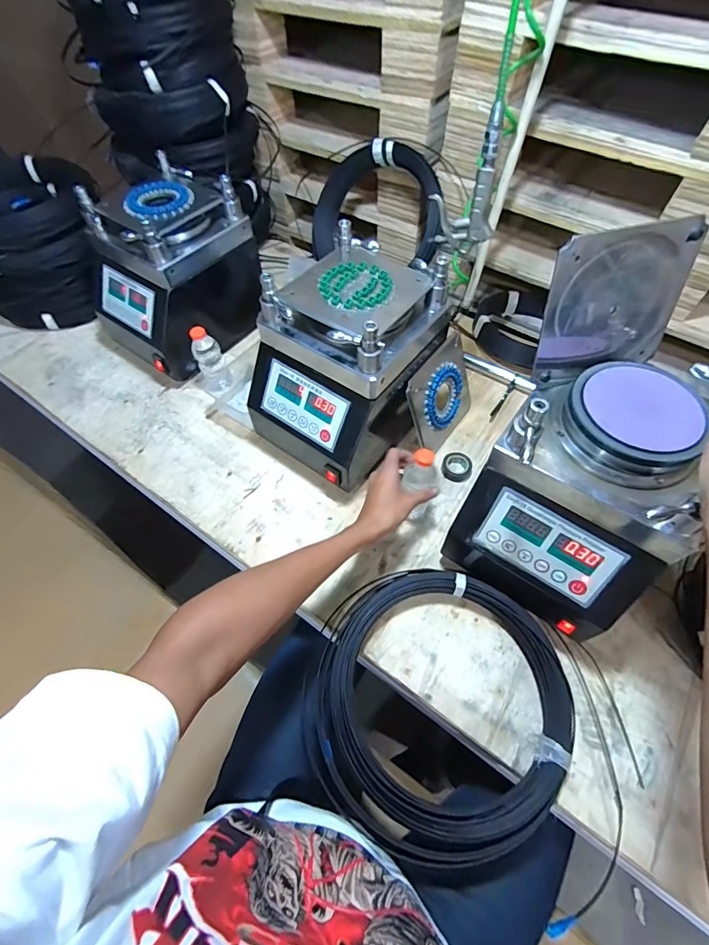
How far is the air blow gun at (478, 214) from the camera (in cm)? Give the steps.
Endpoints: (495, 99), (480, 244)
True span ≈ 20.5 cm
Apparent span = √((495 - 480)² + (244 - 99)²) = 146 px
Focal length ≈ 410 px
Distance from the camera = focal length · true span / apparent span = 410 · 20.5 / 146 = 57.6 cm
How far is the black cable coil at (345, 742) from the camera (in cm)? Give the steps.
Endpoints: (444, 570), (444, 874)
True span ≈ 40.3 cm
Apparent span = 874 - 570 = 304 px
Distance from the camera = focal length · true span / apparent span = 410 · 40.3 / 304 = 54.4 cm
